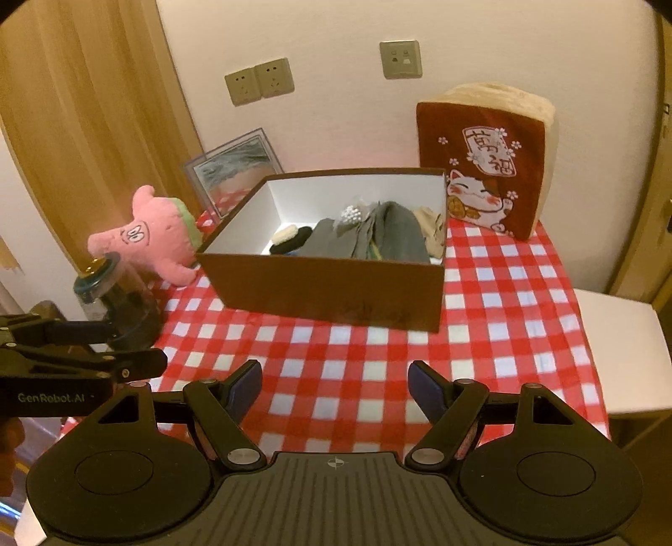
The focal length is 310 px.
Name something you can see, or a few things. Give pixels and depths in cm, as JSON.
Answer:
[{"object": "red lucky-cat cushion", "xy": [483, 159], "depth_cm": 43.3}, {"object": "pink plush toy", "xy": [156, 235], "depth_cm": 50.3}, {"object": "open brown box", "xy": [319, 289], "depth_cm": 39.1}, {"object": "beige cloth", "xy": [432, 226], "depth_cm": 50.1}]

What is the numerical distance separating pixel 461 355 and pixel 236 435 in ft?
1.144

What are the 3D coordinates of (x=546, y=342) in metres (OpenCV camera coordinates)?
(0.272, 0.067, 0.335)

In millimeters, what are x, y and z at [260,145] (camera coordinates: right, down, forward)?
(-181, -352, 690)

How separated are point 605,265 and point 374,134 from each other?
844 mm

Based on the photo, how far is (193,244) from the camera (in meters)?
0.571

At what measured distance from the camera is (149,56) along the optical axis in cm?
49.0

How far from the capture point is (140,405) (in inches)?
2.69

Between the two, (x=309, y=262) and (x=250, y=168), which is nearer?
(x=309, y=262)

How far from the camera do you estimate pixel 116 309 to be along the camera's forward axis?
1.308 feet

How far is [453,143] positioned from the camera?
451 mm

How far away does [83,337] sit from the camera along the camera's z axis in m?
0.186

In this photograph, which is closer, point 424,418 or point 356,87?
point 424,418

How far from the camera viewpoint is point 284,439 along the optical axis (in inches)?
12.82

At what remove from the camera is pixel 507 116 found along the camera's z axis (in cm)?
35.6

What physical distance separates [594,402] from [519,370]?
0.365ft

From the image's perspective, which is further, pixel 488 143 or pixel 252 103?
pixel 252 103

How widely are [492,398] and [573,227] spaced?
910mm
